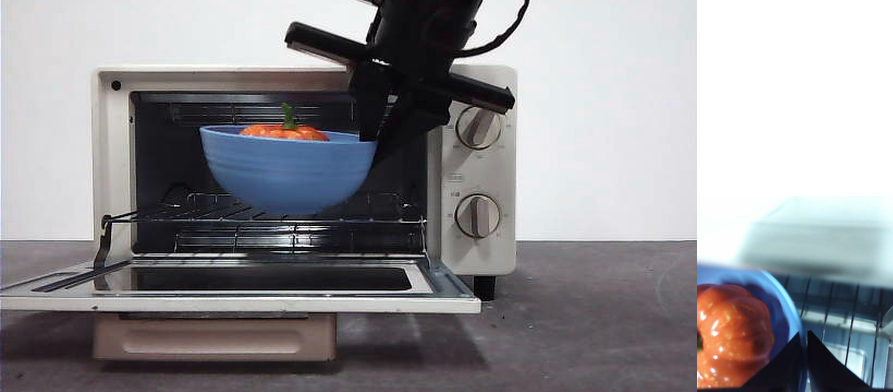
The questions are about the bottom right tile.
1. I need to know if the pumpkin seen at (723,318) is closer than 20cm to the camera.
yes
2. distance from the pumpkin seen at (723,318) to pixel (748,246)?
around 4.1cm
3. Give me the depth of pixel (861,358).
around 17.6cm
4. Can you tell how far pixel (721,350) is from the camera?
around 9.6cm
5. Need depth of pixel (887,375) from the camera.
around 20.0cm
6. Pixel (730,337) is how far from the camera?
around 9.8cm
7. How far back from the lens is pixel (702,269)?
around 13.0cm
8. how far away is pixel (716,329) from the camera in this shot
around 9.9cm
